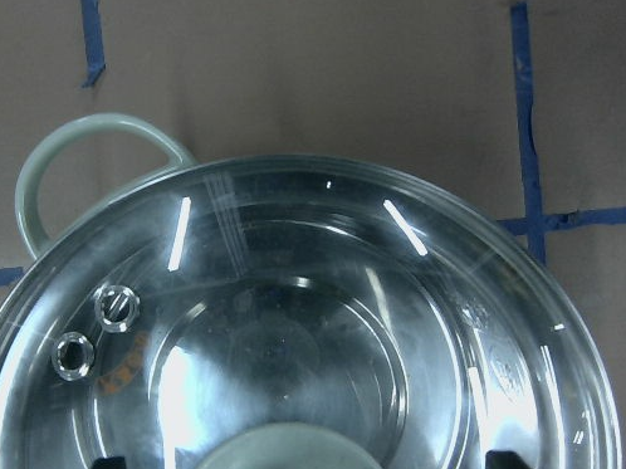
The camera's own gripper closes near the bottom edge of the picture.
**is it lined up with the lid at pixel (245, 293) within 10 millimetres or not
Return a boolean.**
False

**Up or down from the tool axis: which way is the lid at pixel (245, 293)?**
Up

